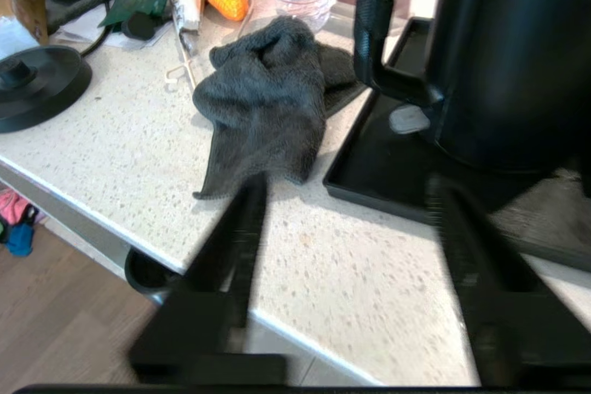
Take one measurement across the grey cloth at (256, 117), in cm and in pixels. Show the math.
Real size ~ 17.6 cm
Endpoints: (205, 199), (311, 31)
Size in pixels = sqrt((311 - 205)**2 + (199 - 31)**2) = 199 px
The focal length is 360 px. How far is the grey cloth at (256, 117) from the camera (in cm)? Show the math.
Distance = focal length * real size / size in pixels = 360 * 17.6 / 199 = 31.8 cm
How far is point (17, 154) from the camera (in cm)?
34.7
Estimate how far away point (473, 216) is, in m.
0.105
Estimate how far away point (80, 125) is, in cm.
36.2
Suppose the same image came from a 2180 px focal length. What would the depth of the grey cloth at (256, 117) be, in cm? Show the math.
Distance = focal length * real size / size in pixels = 2180 * 17.6 / 199 = 192.8 cm
